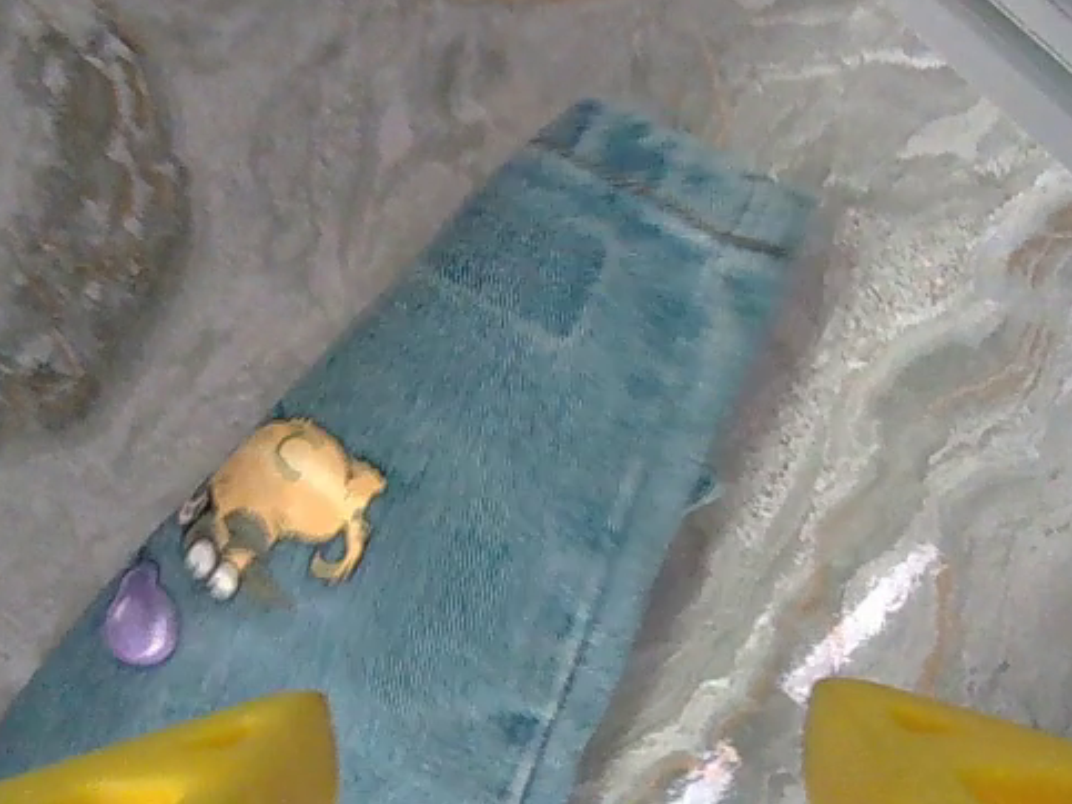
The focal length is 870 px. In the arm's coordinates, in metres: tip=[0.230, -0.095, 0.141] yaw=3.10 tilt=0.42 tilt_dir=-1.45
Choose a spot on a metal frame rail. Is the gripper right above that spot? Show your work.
Metal frame rail: at (1046, 23)
Spot straight below the gripper: (602, 530)
Offset right in the picture ≈ 0.114 m
Offset up in the picture ≈ 0.126 m
Picture right, in the arm's axes = (cos(yaw), sin(yaw)) = (cos(3.10), sin(3.10)) = (-0.999, 0.042)
Picture up, in the arm's axes = (-sin(yaw), cos(yaw)) = (-0.042, -0.999)
Move = offset right × picture right + offset up × picture up = 0.114 × (-0.999, 0.042) + 0.126 × (-0.042, -0.999) = (-0.119, -0.121) m
New position = tip + move = (0.230, -0.095) + (-0.119, -0.121) = (0.111, -0.216) m
Length of the move = √((-0.119)² + (-0.121)²) = 0.170 m
Lined up (within 0.02 m)? 0.170 ≥ 0.02, so no
